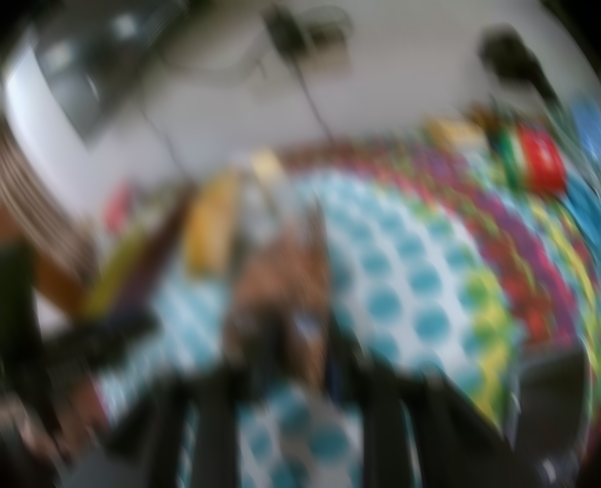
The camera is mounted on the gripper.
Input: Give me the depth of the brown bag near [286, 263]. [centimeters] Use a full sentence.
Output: In this image, the depth of the brown bag near [286, 263] is roughly 13.8 centimeters.
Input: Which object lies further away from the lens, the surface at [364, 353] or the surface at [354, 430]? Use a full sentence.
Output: Comparing how far the surface at [364, 353] and the surface at [354, 430] are from the camera, the farther is the surface at [354, 430].
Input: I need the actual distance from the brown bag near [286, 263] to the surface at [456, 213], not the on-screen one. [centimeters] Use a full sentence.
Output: The segment joining the brown bag near [286, 263] and the surface at [456, 213] has a length of 15.9 centimeters.
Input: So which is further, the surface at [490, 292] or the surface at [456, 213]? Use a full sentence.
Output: Of the surface at [490, 292] and the surface at [456, 213], the one with the larger depth is the surface at [456, 213].
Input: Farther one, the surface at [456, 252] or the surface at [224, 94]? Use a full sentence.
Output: As for the surface at [456, 252] and the surface at [224, 94], the farther away is the surface at [224, 94].
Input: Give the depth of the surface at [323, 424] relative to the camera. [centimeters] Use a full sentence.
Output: The surface at [323, 424] sits 11.5 centimeters from the camera.
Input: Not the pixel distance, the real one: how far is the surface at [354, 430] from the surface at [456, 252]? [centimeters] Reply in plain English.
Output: Straight-line distance, the surface at [354, 430] to the surface at [456, 252]: 14.6 centimeters.
